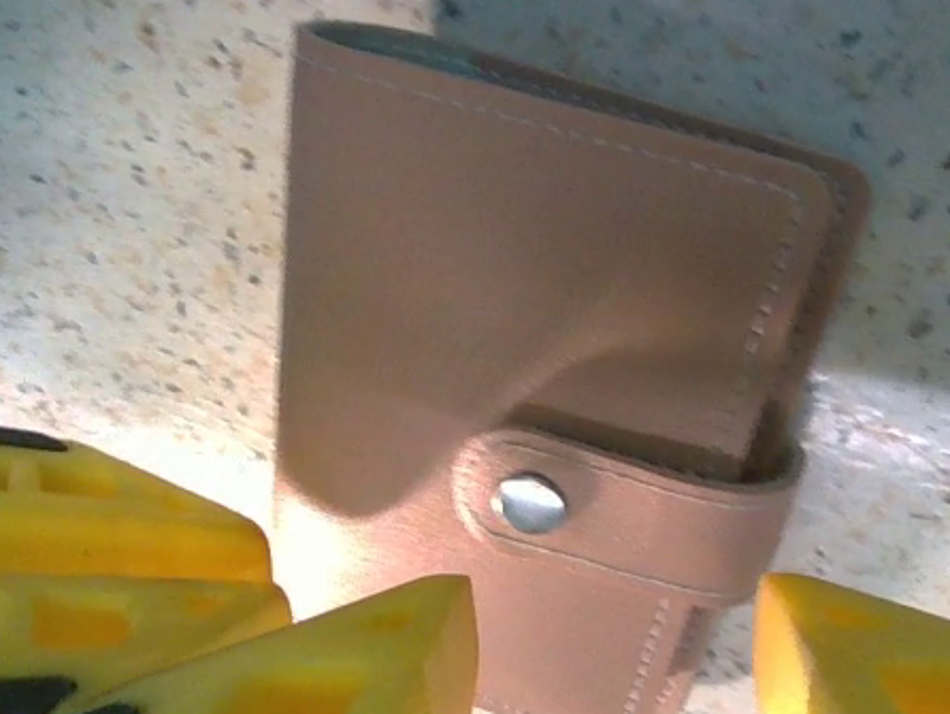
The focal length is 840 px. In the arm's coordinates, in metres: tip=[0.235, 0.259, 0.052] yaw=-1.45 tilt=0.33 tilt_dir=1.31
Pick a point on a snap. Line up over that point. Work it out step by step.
Snap: pixel (531, 501)
Going straight down, the gripper lands at: (659, 515)
Offset right in the picture ≈ -0.017 m
Offset up in the picture ≈ 0.000 m
Picture right, in the arm's axes = (cos(yaw), sin(yaw)) = (cos(-1.45), sin(-1.45)) = (0.121, -0.993)
Picture up, in the arm's axes = (-sin(yaw), cos(yaw)) = (0.993, 0.121)
Move = offset right × picture right + offset up × picture up = -0.017 × (0.121, -0.993) + 0.000 × (0.993, 0.121) = (-0.002, 0.017) m
Goal = tip + move = (0.235, 0.259) + (-0.002, 0.017) = (0.233, 0.276) m
Length of the move = √((-0.002)² + 0.017²) = 0.017 m
Lined up already (within 0.02 m)? 0.017 < 0.02, so yes
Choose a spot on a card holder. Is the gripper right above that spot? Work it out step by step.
Card holder: pixel (535, 278)
Going straight down, the gripper lands at: (659, 515)
Offset right in the picture ≈ -0.017 m
Offset up in the picture ≈ 0.031 m
Picture right, in the arm's axes = (cos(yaw), sin(yaw)) = (cos(-1.45), sin(-1.45)) = (0.121, -0.993)
Picture up, in the arm's axes = (-sin(yaw), cos(yaw)) = (0.993, 0.121)
Move = offset right × picture right + offset up × picture up = -0.017 × (0.121, -0.993) + 0.031 × (0.993, 0.121) = (0.029, 0.021) m
Goal = tip + move = (0.235, 0.259) + (0.029, 0.021) = (0.264, 0.280) m
Length of the move = √(0.029² + 0.021²) = 0.036 m
Lined up (within 0.02 m)? 0.036 ≥ 0.02, so no
